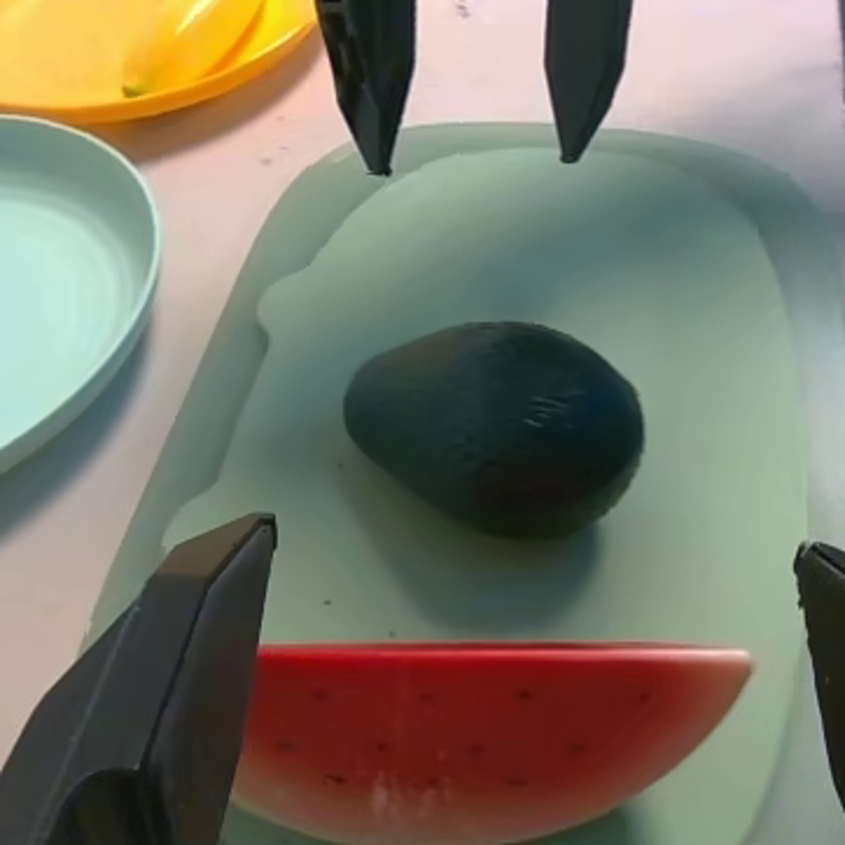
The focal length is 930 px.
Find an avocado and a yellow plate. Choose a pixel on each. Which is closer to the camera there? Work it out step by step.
Avocado: pixel (503, 421), depth ≈ 23.0 cm
Yellow plate: pixel (17, 29), depth ≈ 43.5 cm
Comparison: 23.0 < 43.5
Closer to the camera: avocado
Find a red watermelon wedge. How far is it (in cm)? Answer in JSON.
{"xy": [390, 748], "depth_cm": 17.5}
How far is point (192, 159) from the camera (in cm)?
37.9
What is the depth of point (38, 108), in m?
0.368
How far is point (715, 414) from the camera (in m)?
0.297
